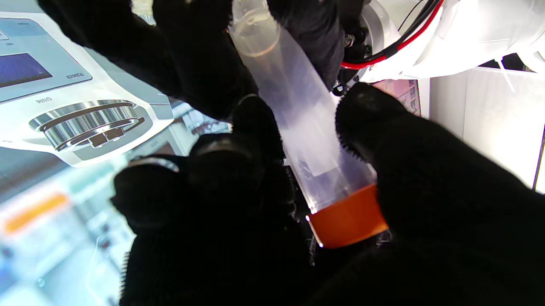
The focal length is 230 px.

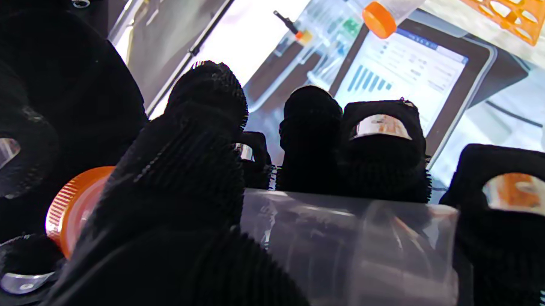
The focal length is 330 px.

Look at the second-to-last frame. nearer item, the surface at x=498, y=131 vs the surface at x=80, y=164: The surface at x=80, y=164.
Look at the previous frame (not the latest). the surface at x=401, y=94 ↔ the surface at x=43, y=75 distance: 117.5 cm.
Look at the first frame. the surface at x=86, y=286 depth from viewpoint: 54.5 cm.
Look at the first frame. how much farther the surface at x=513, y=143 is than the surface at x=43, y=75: 186.1 cm.
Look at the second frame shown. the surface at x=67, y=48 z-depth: 17.8 cm.
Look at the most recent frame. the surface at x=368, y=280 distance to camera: 7.6 cm.
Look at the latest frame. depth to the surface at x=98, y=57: 18.6 cm.
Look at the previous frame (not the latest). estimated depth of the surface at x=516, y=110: 237.9 cm.
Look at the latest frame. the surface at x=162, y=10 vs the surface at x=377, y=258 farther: The surface at x=162, y=10.
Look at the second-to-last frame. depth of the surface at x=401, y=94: 96.4 cm.
